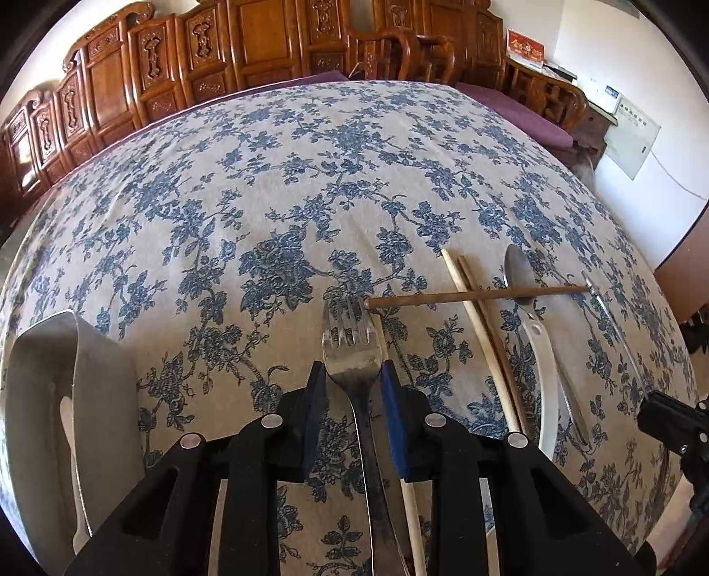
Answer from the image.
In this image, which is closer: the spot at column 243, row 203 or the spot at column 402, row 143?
spot at column 243, row 203
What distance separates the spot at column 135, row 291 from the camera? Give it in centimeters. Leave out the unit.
15.9
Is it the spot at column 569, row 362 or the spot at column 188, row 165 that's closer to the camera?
spot at column 569, row 362
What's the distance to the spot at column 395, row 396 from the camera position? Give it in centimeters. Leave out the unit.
9.5
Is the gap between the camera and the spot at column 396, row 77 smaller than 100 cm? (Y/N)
Y.
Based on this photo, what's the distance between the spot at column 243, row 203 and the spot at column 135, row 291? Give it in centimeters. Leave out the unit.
11.5
